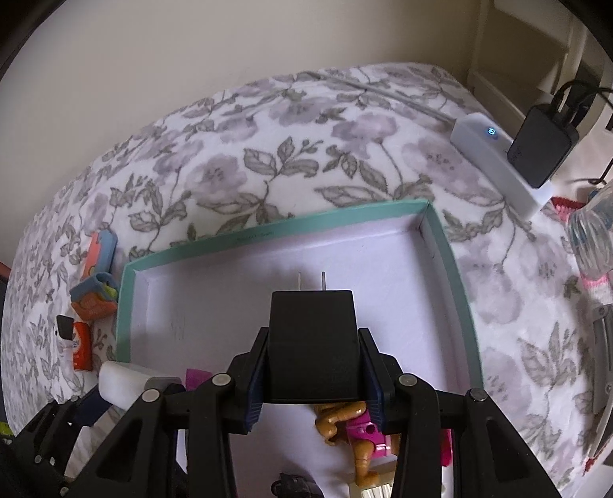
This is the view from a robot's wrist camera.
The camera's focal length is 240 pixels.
- Which of these is closer to the viewer: point (385,74) or point (466,371)?
- Point (466,371), by the look of it.
- From the camera's point of view, is point (474,205) more than 3 inches away? Yes or no?
- Yes.
- How far is point (198,315) from where the picture was taken in inches?
- Depth: 6.3 inches.
